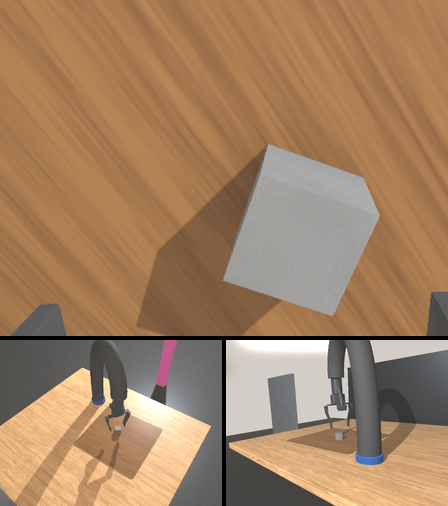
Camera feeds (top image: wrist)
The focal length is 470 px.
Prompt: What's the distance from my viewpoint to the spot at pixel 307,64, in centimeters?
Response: 13.7 centimeters

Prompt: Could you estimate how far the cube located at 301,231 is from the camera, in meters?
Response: 0.118 meters

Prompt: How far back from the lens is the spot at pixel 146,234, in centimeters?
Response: 16.1 centimeters

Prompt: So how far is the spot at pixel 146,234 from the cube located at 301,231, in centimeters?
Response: 6.3 centimeters

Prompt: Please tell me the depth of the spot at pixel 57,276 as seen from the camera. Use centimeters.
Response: 17.1 centimeters

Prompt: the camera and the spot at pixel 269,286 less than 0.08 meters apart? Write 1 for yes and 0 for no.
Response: 0

